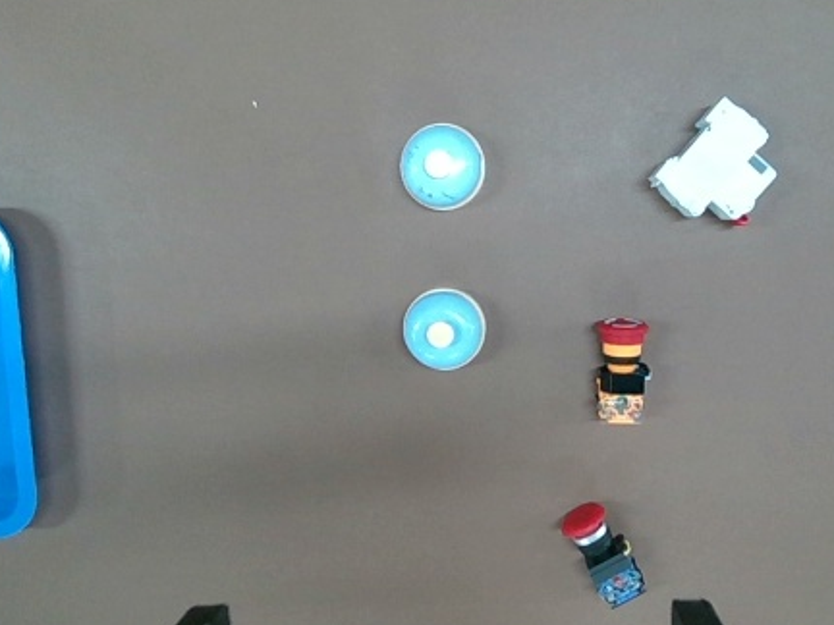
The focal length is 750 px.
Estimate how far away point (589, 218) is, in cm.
57.1
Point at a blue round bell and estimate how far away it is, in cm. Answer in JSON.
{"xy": [443, 157], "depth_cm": 53.2}
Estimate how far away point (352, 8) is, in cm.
55.3
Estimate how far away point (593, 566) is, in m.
0.590
